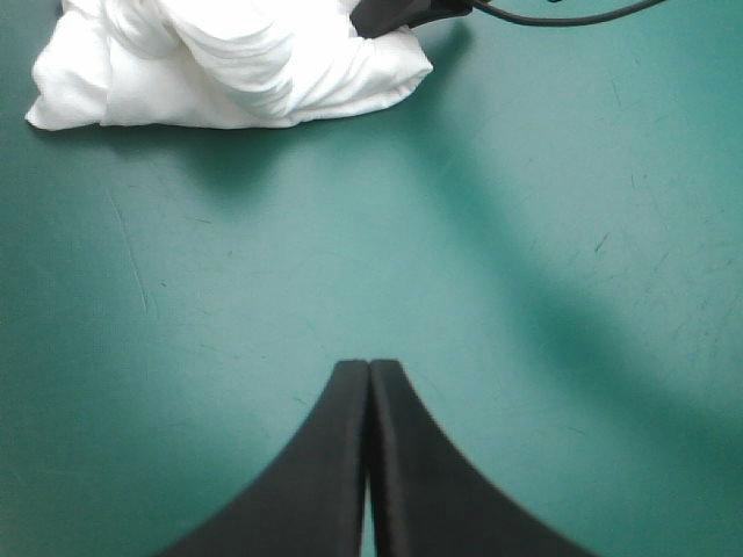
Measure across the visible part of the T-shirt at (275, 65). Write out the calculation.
True size ~ 24.2 cm
Opposite edges: (34, 65), (431, 65)
Apparent size = 431 - 34 = 397 px
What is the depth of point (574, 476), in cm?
35.0
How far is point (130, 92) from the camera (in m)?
0.338
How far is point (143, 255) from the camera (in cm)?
33.2
